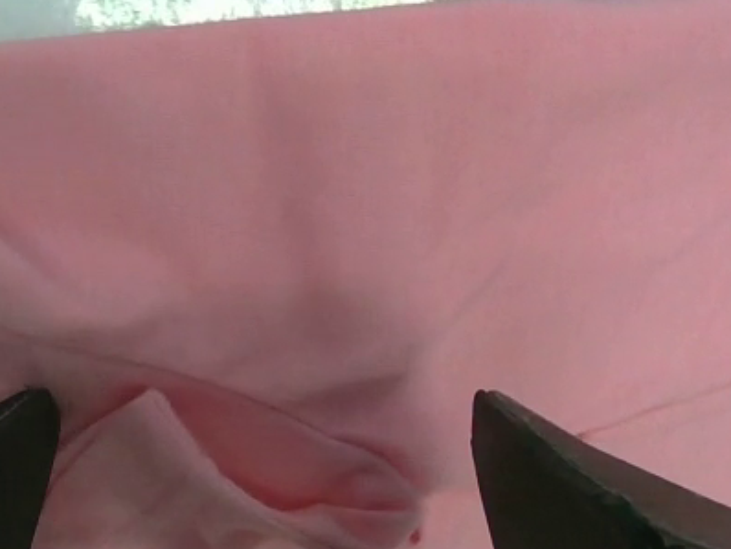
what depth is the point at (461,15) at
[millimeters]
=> The depth is 164 mm.
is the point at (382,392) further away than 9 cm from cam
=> Yes.
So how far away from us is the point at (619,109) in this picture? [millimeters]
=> It's 186 mm away.
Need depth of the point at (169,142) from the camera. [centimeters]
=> Around 14.5 cm.
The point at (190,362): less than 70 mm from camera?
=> No.
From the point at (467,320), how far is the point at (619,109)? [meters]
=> Estimated: 0.065 m.
